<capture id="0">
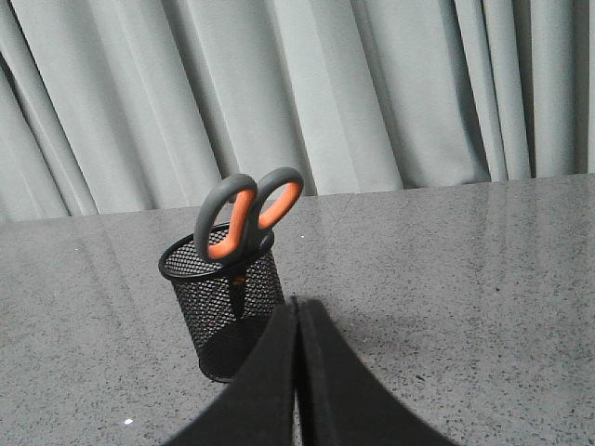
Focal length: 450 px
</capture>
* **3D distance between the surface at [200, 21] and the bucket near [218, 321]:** 47 centimetres
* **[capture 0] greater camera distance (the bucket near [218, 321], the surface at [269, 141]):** the surface at [269, 141]
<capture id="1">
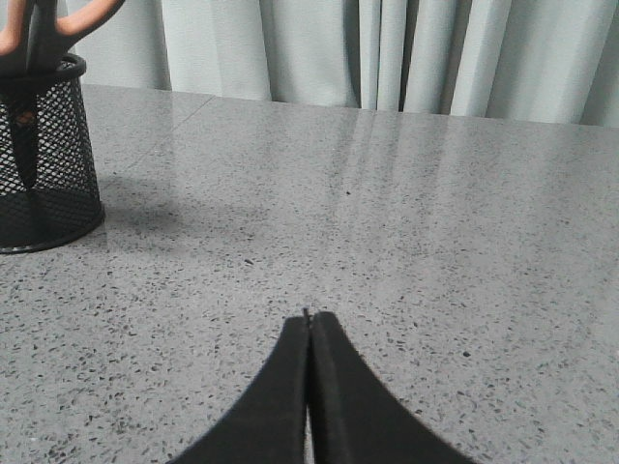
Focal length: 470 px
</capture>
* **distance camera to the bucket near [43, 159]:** 26 centimetres
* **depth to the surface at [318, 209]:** 34 centimetres
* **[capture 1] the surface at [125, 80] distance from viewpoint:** 62 centimetres
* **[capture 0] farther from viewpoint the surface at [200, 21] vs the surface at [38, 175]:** the surface at [38, 175]
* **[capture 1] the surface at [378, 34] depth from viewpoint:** 58 centimetres
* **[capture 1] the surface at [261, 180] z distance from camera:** 38 centimetres
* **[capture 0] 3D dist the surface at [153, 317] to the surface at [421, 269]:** 27 centimetres
